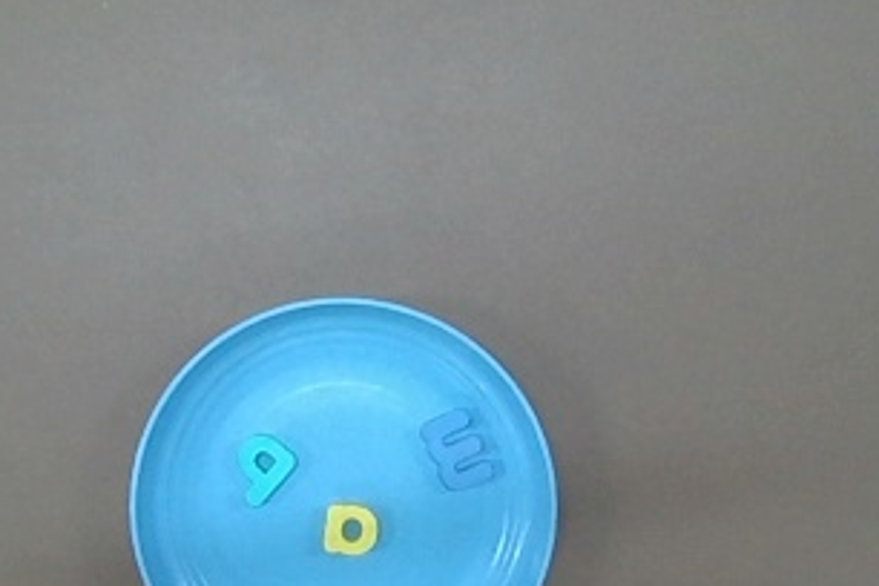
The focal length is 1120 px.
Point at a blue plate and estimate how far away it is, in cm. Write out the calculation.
Location: (346, 492)
Edge pixels: (130, 507), (555, 507)
Apparent span = 555 - 130 = 425 px
Actual span ≈ 19.7 cm
Depth = focal length * actual span / apparent span = 1120 * 19.7 / 425 = 51.9 cm
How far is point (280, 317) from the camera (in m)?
0.503
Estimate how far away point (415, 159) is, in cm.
51.9
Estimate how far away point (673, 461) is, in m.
0.538
